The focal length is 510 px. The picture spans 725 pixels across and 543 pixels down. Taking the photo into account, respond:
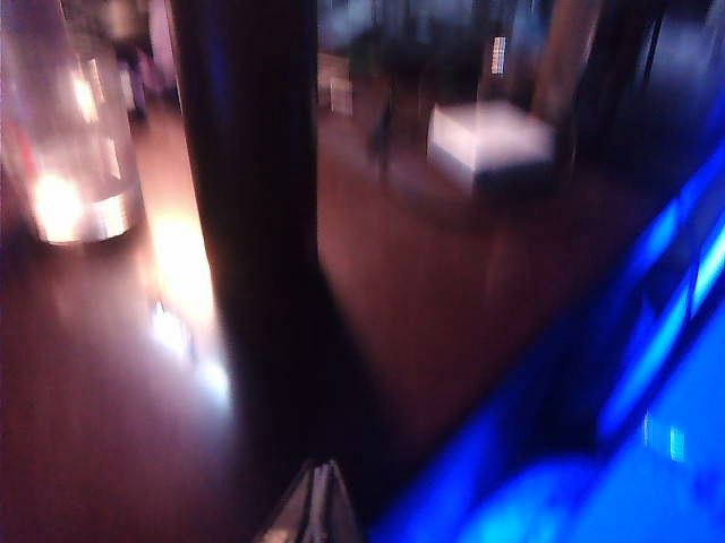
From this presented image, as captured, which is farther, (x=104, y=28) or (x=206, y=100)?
(x=104, y=28)

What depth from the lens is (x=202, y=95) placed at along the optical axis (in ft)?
0.711

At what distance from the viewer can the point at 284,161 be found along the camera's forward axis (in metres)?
0.241

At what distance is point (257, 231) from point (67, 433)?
0.119m

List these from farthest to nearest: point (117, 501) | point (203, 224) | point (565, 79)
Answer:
point (565, 79), point (203, 224), point (117, 501)

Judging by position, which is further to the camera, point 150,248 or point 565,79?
point 565,79

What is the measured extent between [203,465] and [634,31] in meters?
0.421

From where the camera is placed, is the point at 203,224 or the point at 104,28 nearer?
the point at 203,224

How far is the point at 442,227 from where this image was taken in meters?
0.347

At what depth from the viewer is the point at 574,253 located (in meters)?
0.332

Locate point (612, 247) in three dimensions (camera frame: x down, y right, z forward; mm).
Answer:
(-15, 161, 342)

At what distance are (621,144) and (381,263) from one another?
12.05 inches

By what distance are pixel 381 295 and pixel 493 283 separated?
0.068m

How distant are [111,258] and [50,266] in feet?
0.103

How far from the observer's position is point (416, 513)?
0.218 meters

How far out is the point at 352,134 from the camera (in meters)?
0.467

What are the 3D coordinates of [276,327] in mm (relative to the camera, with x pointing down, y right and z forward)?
(29, -46, 260)

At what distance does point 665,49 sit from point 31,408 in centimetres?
54.5

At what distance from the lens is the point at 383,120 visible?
495mm

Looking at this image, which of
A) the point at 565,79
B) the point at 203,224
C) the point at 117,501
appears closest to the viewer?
the point at 117,501

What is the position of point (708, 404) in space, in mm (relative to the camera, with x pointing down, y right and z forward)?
(88, 222, 337)

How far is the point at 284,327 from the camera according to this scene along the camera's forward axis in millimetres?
260

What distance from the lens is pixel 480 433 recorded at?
0.243 m
